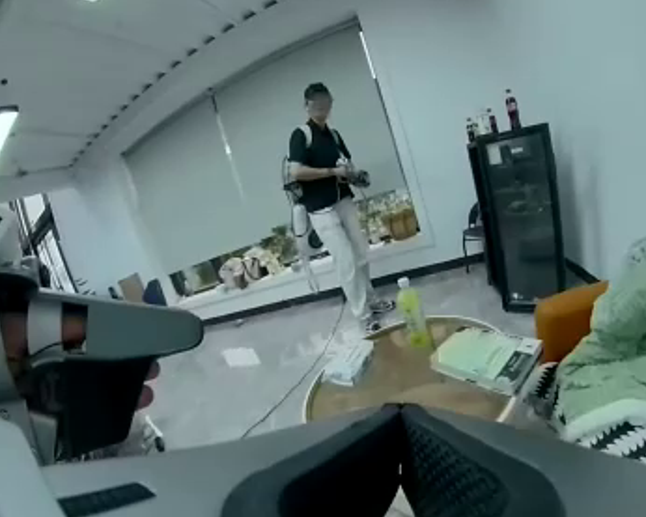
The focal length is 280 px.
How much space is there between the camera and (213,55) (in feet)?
8.647

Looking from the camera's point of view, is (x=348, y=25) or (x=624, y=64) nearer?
(x=624, y=64)

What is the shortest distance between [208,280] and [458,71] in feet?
11.793

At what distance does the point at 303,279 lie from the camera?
2.951 m

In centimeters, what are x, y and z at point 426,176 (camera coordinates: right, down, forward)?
(88.0, -73.5, 228.9)

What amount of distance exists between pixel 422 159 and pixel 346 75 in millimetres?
1102

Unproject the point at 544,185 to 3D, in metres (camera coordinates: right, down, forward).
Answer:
(1.062, -0.380, 1.077)

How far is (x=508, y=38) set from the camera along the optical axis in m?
1.450

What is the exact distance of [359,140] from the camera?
252.5 centimetres

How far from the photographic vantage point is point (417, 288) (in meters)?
2.341

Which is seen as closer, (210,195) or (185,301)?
(210,195)

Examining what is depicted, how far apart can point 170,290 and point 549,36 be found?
4.688 m

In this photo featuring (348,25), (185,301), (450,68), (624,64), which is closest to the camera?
(624,64)

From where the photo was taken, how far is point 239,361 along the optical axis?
233.1cm

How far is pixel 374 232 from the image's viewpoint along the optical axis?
2.722 m

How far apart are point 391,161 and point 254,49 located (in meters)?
1.794

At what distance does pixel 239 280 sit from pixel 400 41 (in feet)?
9.436

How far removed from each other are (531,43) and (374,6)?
1.504 m

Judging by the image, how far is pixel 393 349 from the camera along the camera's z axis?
82.5 cm

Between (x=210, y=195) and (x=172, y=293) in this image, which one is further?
(x=172, y=293)

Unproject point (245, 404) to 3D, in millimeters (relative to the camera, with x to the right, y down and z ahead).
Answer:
(-531, 918, 1725)

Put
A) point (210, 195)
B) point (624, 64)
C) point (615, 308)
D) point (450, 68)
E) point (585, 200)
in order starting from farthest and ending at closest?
point (210, 195) → point (450, 68) → point (585, 200) → point (624, 64) → point (615, 308)

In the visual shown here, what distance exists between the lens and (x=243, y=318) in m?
3.359
